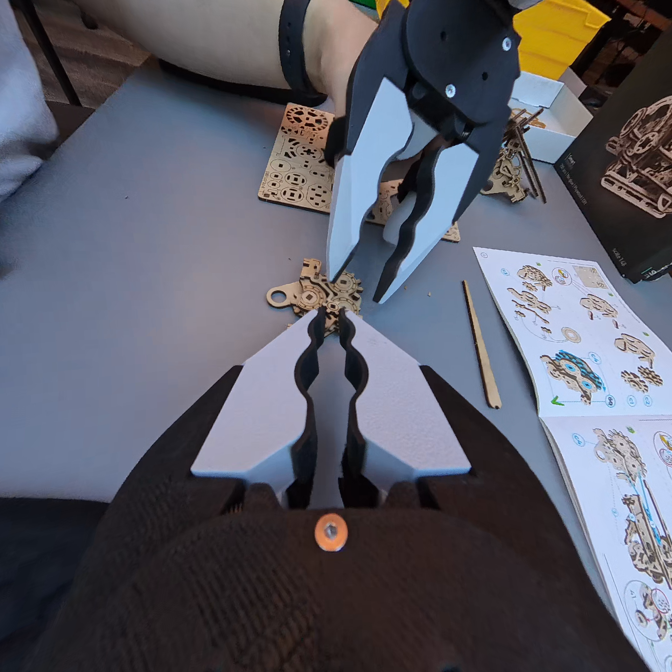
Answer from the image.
(1) I'm trying to tell which is farther from the camera, the spot at (76, 575) or the spot at (629, 92).
Solution: spot at (629, 92)
(2) What is the depth value of the spot at (112, 85) (centimetres)?
Solution: 148.2
(3) From the camera's viewpoint, is the spot at (275, 158) closer in than the spot at (458, 331)? Return a boolean.
Solution: False
(4) Would you say the spot at (54, 203) sits under 30 cm away from the camera? Return a boolean.
Solution: True
